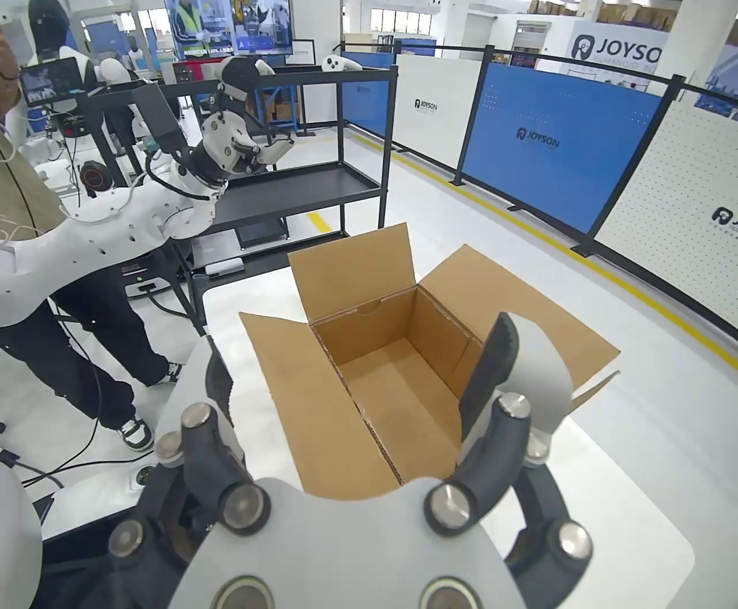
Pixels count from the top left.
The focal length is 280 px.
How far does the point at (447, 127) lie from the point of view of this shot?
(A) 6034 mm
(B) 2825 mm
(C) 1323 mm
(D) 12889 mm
(B)
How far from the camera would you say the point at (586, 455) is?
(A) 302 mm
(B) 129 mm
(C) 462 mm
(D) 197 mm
(C)
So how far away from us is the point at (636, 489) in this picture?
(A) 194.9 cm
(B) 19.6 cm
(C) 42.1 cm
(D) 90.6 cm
(C)
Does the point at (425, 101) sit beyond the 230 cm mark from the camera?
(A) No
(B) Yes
(B)
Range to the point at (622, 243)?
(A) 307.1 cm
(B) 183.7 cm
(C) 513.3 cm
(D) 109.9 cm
(B)
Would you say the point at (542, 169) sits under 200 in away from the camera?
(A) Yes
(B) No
(A)
